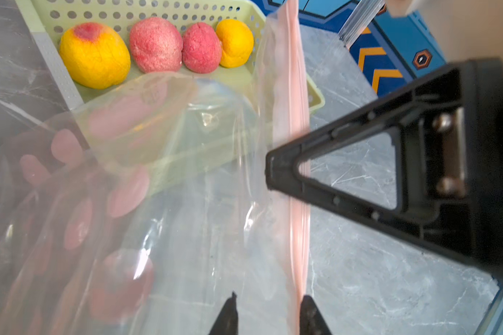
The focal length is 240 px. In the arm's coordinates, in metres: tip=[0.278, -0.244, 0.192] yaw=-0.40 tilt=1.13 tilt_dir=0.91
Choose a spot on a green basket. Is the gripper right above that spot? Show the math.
Green basket: pixel (141, 4)
Going straight down, the gripper lands at: (179, 331)
Error right in the picture: about -0.123 m
Error up in the picture: about 0.314 m
Picture right, in the arm's axes = (cos(yaw), sin(yaw)) = (cos(-0.40), sin(-0.40)) = (0.921, -0.389)
Picture up, in the arm's axes = (-sin(yaw), cos(yaw)) = (0.389, 0.921)
Move = error right * picture right + error up * picture up = -0.123 * (0.921, -0.389) + 0.314 * (0.389, 0.921) = (0.009, 0.337) m
Target = tip + move = (0.278, -0.244) + (0.009, 0.337) = (0.287, 0.093) m
Distance to move = sqrt(0.009^2 + 0.337^2) = 0.337 m
Lined up (within 0.02 m)? 0.337 >= 0.02, so no
